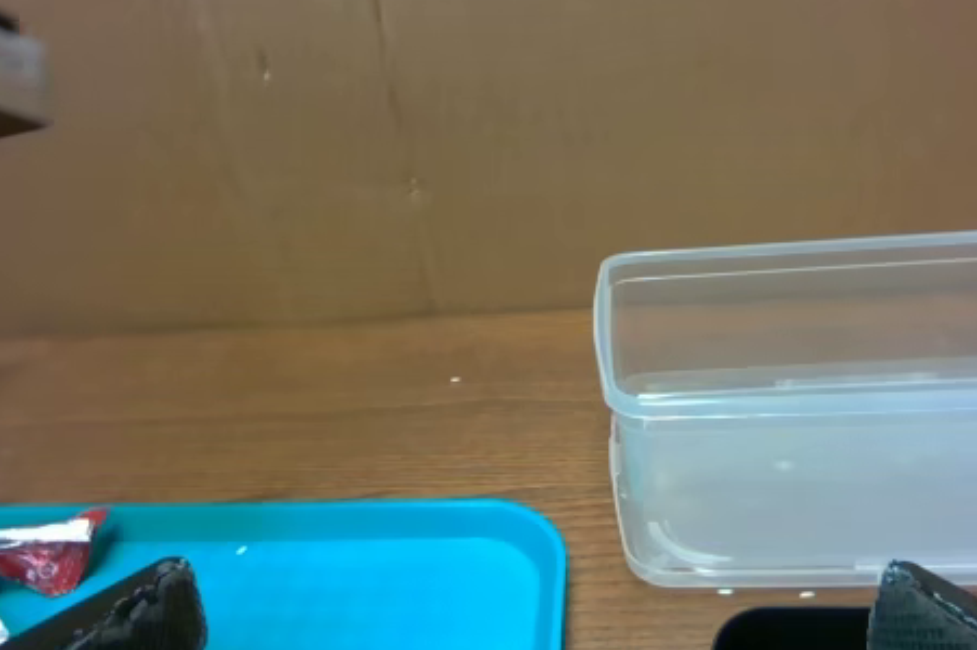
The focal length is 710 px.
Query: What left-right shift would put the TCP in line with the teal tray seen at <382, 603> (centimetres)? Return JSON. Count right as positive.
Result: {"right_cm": -7.5}
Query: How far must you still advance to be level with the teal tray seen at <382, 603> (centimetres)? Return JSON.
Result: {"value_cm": 18.5}
